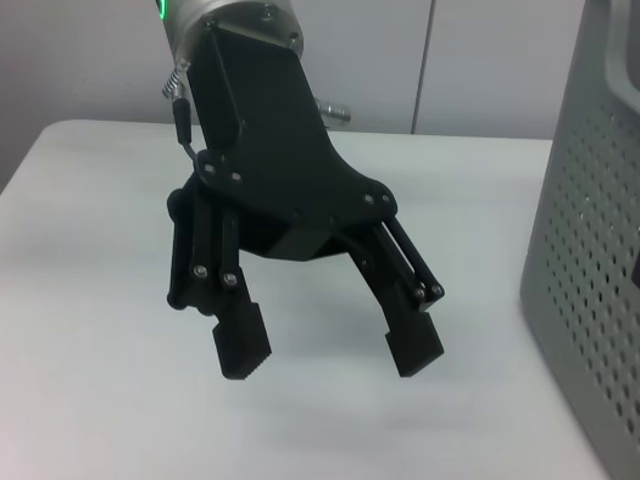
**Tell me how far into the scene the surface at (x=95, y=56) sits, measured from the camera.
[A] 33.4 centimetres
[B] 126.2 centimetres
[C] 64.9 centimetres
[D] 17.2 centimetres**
[C]

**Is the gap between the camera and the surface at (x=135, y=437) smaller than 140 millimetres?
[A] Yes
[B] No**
[B]

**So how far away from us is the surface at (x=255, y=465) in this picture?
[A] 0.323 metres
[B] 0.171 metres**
[A]

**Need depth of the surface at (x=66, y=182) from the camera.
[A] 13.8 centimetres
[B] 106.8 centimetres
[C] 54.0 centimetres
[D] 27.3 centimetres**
[C]

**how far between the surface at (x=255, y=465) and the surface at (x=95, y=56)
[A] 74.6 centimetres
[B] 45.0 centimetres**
[B]

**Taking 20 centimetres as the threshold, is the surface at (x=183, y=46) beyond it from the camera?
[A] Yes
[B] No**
[A]

